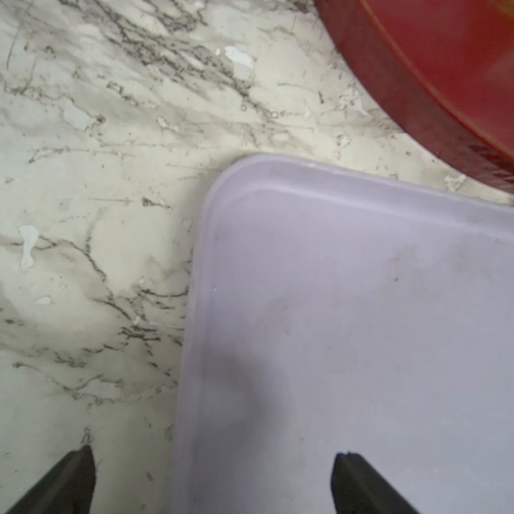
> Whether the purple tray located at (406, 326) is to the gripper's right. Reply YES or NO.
YES.
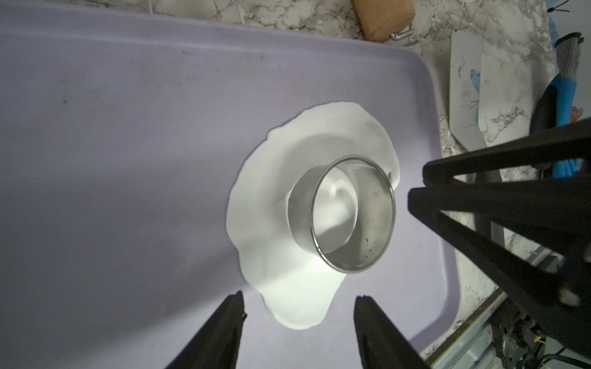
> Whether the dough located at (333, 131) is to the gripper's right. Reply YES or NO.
YES.
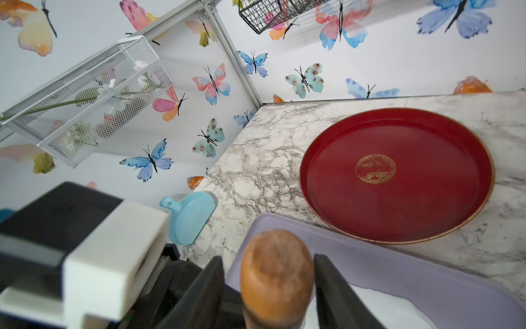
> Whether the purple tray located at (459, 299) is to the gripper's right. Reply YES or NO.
YES.
